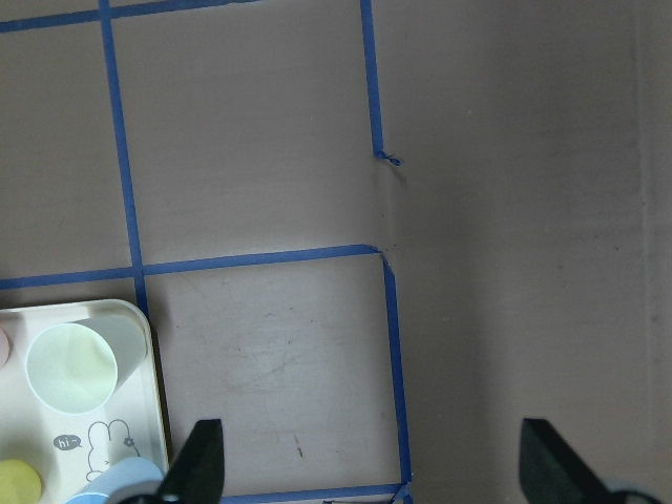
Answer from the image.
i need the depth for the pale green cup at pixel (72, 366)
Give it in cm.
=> 46.2
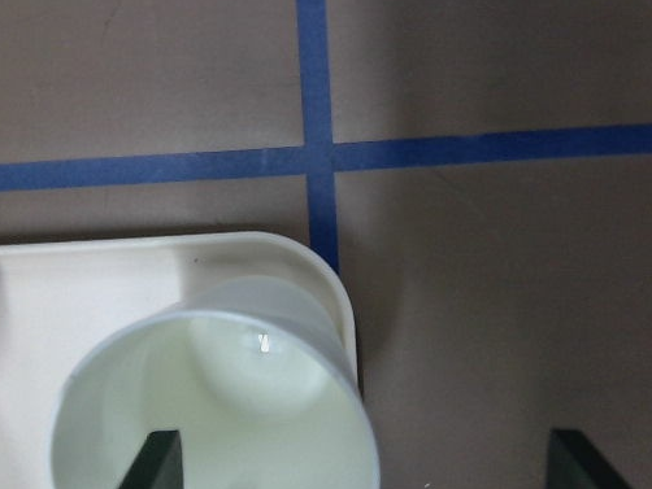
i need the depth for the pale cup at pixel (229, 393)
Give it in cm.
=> 22.3
